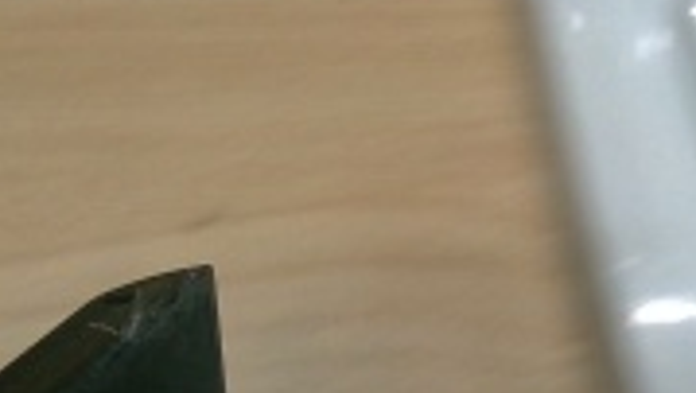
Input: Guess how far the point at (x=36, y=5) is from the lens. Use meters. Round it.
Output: 0.20 m
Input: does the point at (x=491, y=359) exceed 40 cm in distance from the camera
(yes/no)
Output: no
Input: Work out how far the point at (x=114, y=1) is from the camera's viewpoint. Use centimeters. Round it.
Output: 20 cm
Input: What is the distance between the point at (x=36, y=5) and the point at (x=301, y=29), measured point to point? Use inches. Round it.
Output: 2 in
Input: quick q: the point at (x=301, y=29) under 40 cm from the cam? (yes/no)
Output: yes
